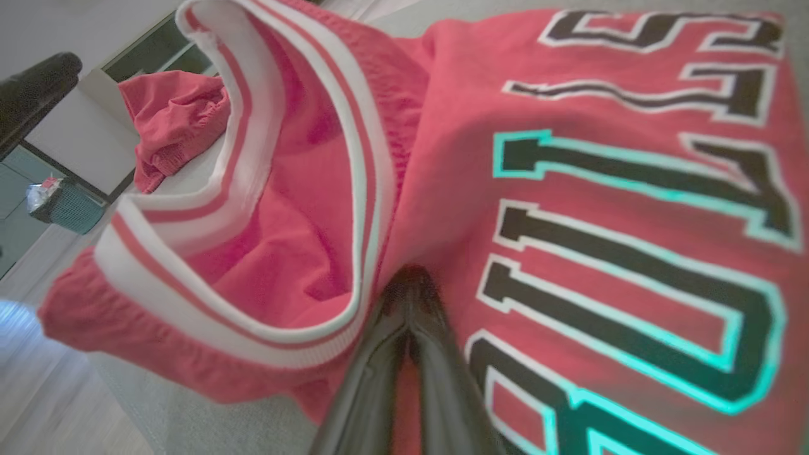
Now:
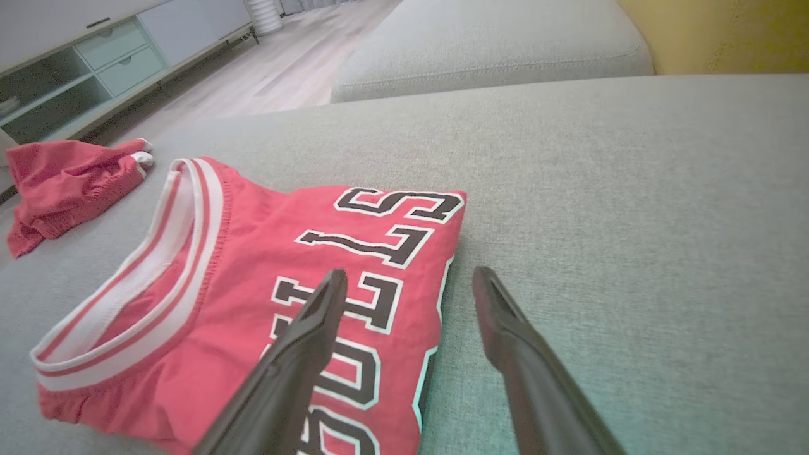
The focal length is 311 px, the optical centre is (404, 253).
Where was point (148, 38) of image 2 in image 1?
out of view
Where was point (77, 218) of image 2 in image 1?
[189, 151]
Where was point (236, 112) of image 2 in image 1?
hidden
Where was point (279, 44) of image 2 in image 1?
out of view
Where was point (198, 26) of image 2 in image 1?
out of view
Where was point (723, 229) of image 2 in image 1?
out of view
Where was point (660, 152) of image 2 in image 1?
out of view
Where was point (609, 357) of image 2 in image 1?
out of view
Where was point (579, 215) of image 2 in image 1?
out of view
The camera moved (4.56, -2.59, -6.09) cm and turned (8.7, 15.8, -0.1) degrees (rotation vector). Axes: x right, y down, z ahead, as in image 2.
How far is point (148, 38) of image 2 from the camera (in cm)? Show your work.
In image 1: out of view, so can't triangulate
Depth ≈ 184.4 cm
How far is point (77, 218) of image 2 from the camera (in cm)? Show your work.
In image 1: (189, 151)
Lens distortion: too large to triangulate
Depth ≈ 33.4 cm
